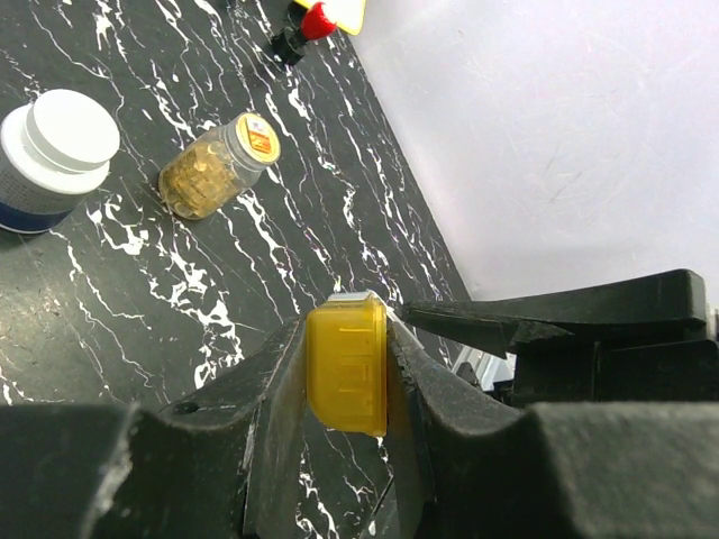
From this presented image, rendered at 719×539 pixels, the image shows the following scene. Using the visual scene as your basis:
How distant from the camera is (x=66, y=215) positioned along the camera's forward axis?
260 mm

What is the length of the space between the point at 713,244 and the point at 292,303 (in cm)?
60.4

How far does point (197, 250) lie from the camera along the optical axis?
353mm

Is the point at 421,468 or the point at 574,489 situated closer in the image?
the point at 574,489

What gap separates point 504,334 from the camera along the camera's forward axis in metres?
0.21

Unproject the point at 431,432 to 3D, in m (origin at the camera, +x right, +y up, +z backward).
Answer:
(0.010, -0.021, -0.057)

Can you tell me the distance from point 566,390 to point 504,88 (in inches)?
23.35

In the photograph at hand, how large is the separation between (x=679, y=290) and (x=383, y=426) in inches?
5.21

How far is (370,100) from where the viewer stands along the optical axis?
2.307 ft

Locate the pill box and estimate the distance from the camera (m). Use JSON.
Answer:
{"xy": [346, 387], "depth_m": 0.128}

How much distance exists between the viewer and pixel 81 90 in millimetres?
316

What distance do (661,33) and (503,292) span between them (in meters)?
0.43

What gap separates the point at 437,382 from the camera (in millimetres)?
89

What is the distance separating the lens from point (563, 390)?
21.3 cm

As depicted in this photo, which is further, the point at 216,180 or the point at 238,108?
the point at 238,108

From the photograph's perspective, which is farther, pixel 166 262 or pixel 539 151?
pixel 539 151

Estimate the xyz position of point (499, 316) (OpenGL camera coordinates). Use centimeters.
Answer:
(6.7, -2.0, -20.0)

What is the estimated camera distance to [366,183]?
60.8 centimetres
